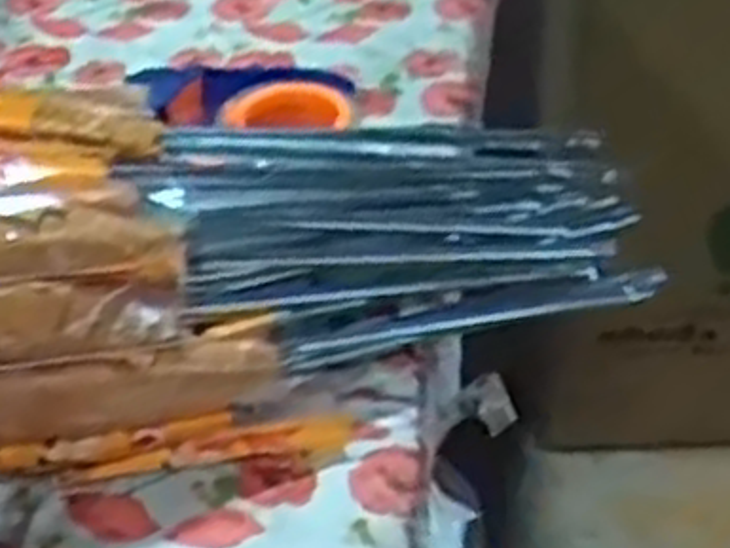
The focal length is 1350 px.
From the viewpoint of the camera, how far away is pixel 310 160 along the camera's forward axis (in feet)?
2.444

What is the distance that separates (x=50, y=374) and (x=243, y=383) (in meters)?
0.096

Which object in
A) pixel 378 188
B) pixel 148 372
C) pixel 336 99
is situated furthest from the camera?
pixel 336 99

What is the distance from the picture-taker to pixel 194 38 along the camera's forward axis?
104.9cm

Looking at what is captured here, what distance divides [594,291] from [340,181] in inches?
6.39

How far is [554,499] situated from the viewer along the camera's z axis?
164.1 cm

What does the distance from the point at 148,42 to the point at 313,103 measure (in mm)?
250

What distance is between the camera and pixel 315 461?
0.692 m

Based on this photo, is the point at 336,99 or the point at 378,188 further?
the point at 336,99

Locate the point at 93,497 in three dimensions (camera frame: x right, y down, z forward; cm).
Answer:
(-13.6, 11.2, 66.2)

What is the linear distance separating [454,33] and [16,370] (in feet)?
1.702

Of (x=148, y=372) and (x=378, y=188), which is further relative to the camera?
(x=378, y=188)

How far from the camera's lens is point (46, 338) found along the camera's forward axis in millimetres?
608

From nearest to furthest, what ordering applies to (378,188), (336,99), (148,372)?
1. (148,372)
2. (378,188)
3. (336,99)

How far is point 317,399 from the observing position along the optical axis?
71.5 cm

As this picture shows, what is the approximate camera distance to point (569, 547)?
1583 mm

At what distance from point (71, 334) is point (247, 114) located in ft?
0.939

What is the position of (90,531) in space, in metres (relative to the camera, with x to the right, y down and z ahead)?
(-0.136, 0.128, 0.654)

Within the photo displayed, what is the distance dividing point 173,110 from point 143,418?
30.1cm

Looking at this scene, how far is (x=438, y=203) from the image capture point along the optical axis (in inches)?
29.97

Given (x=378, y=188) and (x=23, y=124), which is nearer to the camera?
(x=23, y=124)

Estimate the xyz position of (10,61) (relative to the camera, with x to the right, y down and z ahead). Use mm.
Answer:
(-273, -164, 1031)

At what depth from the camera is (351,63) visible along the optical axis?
39.34 inches
